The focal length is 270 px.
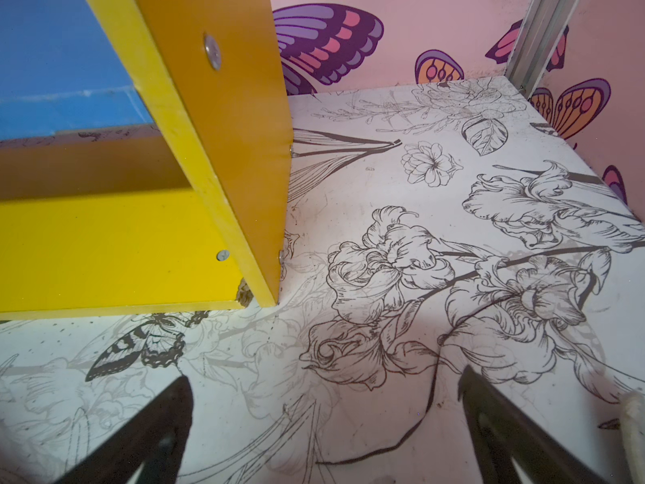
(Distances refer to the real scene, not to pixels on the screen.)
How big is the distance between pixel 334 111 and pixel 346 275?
0.222 meters

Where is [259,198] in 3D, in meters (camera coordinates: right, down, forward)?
(-0.038, -0.025, 0.162)

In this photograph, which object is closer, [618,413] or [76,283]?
[618,413]

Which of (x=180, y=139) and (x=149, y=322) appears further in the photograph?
(x=149, y=322)

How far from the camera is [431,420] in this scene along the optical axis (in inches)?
5.81

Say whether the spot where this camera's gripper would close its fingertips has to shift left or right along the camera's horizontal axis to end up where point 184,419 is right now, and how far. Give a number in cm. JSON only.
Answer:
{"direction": "left", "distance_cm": 4.6}

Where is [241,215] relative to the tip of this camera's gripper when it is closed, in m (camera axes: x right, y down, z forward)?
(-0.039, -0.061, 0.037)

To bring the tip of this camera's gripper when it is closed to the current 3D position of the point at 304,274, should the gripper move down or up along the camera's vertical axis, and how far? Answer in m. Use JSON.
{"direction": "up", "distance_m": 0.025}

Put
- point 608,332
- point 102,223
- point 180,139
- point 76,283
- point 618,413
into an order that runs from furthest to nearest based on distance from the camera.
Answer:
point 102,223 > point 76,283 > point 608,332 > point 618,413 > point 180,139

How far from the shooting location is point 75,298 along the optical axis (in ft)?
0.657

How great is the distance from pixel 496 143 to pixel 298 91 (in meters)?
0.276

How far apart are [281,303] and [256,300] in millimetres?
19

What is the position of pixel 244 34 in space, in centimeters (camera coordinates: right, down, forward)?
(-4.2, -10.6, 14.7)

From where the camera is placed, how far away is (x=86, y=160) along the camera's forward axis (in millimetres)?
295

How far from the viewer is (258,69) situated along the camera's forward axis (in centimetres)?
17.0

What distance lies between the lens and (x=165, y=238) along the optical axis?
0.735 ft

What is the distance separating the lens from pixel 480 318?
6.95 inches

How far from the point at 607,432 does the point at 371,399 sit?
0.389 ft

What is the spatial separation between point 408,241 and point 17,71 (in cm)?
21.9

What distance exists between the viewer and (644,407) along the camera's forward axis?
12.6cm

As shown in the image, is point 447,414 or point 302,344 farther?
point 302,344

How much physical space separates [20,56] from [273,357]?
0.173 m

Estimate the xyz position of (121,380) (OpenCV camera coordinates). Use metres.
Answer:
(-0.126, 0.081, 0.175)

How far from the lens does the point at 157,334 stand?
0.623 feet

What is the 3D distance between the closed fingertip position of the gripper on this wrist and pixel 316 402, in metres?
0.073

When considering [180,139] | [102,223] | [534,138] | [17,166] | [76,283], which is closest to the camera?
[180,139]

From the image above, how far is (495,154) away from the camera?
0.266 m
